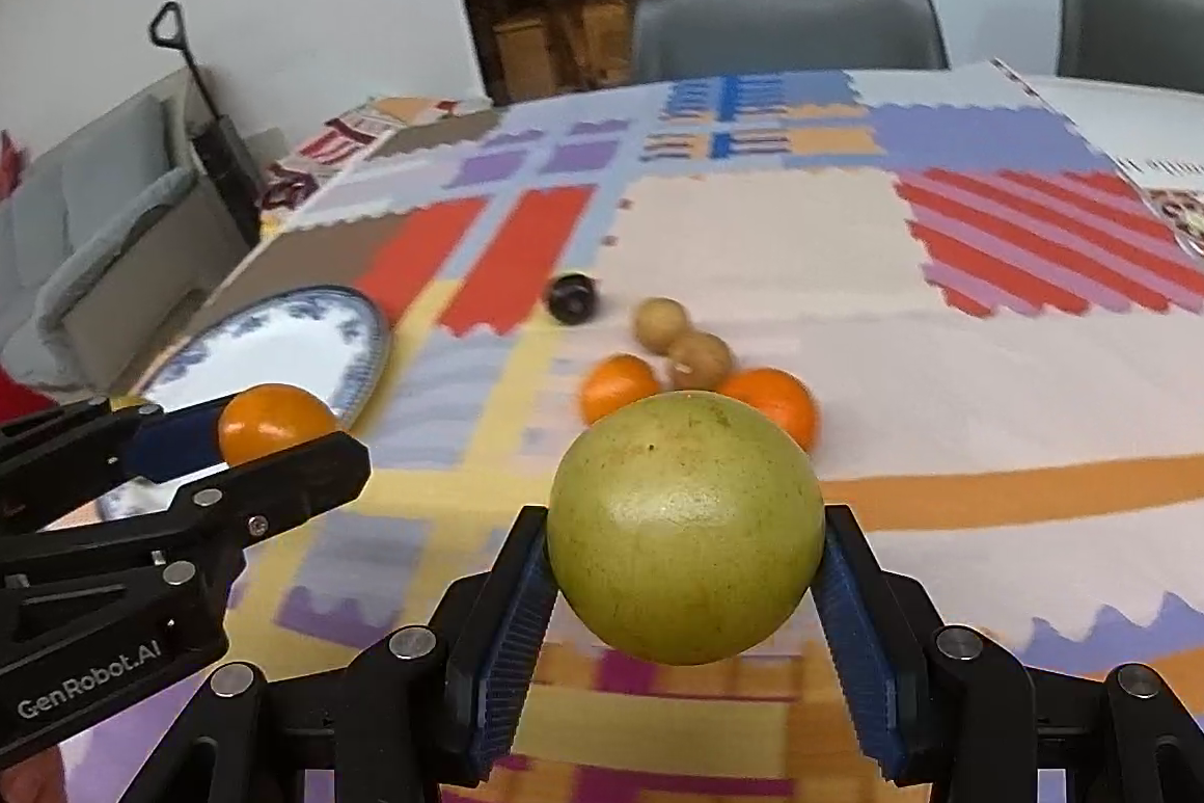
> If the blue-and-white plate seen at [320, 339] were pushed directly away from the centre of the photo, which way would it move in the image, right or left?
Left
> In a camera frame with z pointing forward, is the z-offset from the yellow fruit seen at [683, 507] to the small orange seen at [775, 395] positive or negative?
Positive
